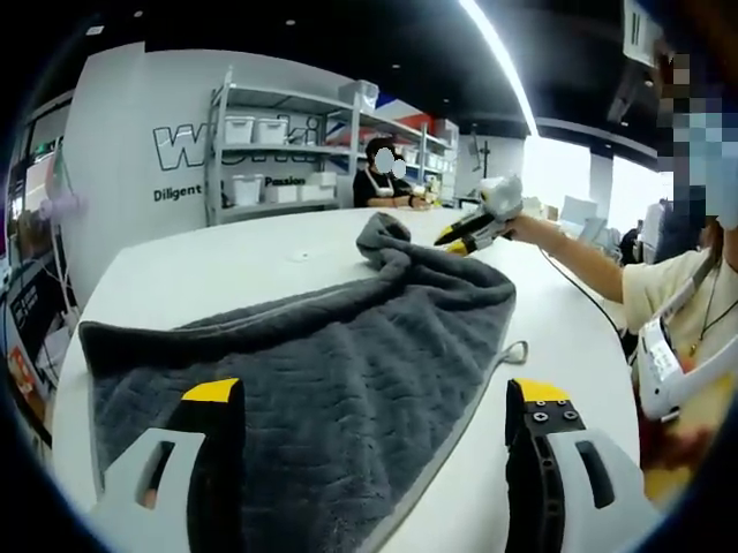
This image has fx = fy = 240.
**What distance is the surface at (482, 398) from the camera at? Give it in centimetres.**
16.8 centimetres.

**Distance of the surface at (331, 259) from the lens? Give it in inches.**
18.7 inches.

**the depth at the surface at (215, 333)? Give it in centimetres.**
17.7 centimetres.

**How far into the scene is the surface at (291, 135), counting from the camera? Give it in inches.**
97.9 inches.

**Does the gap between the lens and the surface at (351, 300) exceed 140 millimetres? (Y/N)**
Y.

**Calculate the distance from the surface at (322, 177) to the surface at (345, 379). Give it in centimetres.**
256.6 centimetres.

